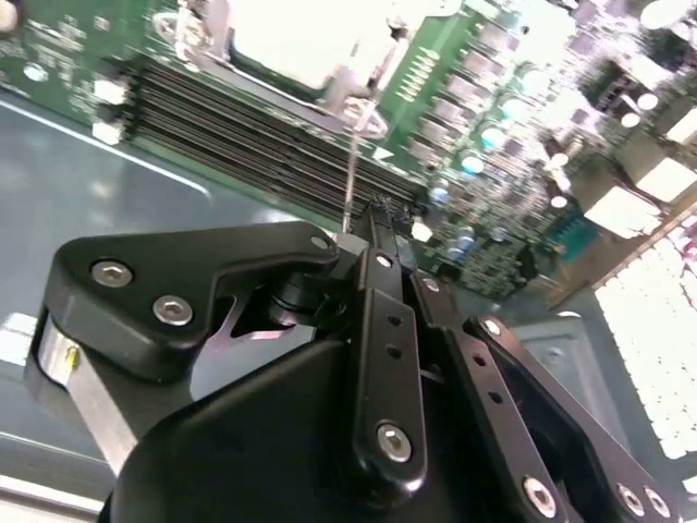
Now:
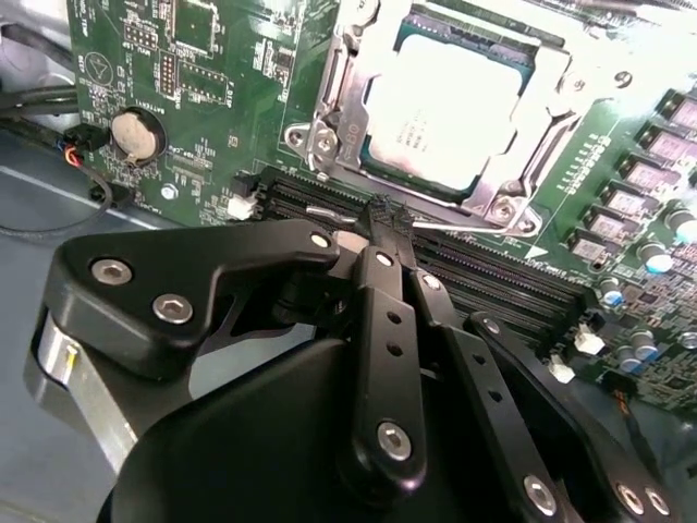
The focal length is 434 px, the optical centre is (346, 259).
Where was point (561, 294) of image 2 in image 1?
[401, 191]
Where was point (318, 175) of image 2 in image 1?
[189, 67]
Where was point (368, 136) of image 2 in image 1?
[233, 30]
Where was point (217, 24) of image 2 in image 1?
out of view
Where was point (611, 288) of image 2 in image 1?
[439, 186]
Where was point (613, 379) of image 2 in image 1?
[445, 269]
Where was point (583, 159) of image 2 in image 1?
[416, 70]
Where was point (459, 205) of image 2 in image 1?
[316, 105]
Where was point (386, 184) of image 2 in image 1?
[253, 81]
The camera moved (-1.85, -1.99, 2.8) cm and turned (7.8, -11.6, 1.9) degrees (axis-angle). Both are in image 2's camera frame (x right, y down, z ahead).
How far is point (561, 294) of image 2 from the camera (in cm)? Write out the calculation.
Match in image 1: (401, 191)
Lens distortion: small
With the camera's turn undone = (401, 191) rotated by (-7.8, 11.6, -1.9) degrees = (491, 246)
Shift in x = 491 - 561 = -70 px
Pixels from centre = 491 - 346 = 145 px
Depth = (focal length * move right - pixels from centre * move ahead) / shift = (434 * (-1.85) - 145 * 2.8) / (-70) = (-802.9 - 406) / (-70) = -1208.9 / (-70) = 17.3 cm
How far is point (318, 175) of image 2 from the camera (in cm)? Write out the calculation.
Match in image 1: (189, 67)
Lens distortion: small
With the camera's turn undone = (189, 67) rotated by (-7.8, 11.6, -1.9) degrees = (283, 145)
Shift in x = 283 - 318 = -35 px
Pixels from centre = 283 - 346 = -63 px
Depth = (focal length * move right - pixels from centre * move ahead) / shift = (434 * (-1.85) - (-63) * 2.8) / (-35) = (-802.9 - (-176.4)) / (-35) = -626.5 / (-35) = 17.9 cm
